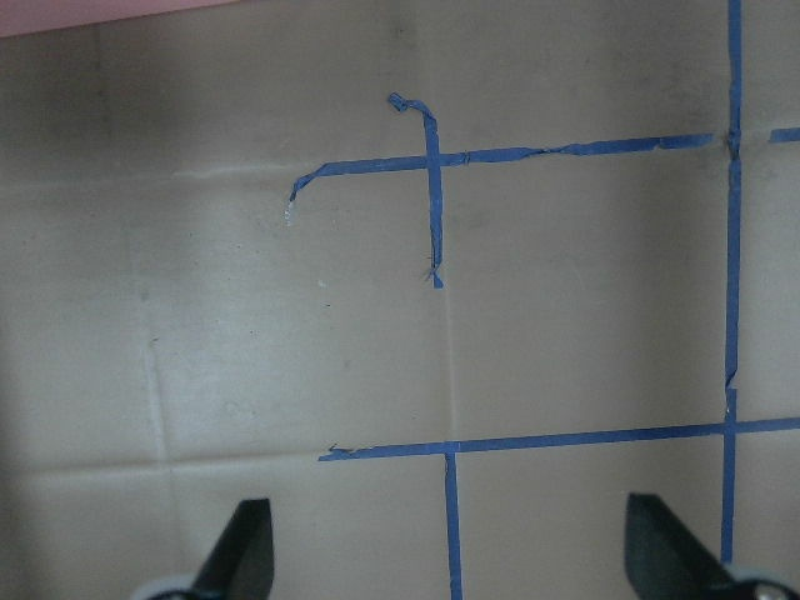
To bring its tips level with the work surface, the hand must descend 32.6 cm.
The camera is 47.6 cm above the work surface.
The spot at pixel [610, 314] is 0.0 cm above the work surface.
